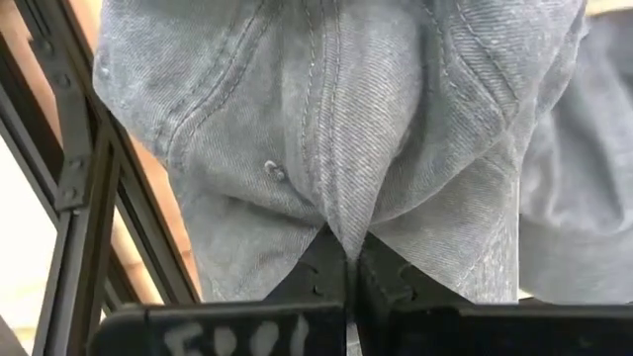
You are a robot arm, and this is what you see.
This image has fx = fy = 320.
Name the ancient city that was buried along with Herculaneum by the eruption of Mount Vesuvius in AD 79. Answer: The city was Pompeii.
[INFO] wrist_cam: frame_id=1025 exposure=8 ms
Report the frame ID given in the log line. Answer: The frame ID is 1025.
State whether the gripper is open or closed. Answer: Closed, pinching the fabric.
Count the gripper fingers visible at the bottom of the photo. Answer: There are two gripper fingers.
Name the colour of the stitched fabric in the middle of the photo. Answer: The stitched fabric is grey.
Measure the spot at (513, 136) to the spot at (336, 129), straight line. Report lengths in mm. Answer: 74 millimetres.
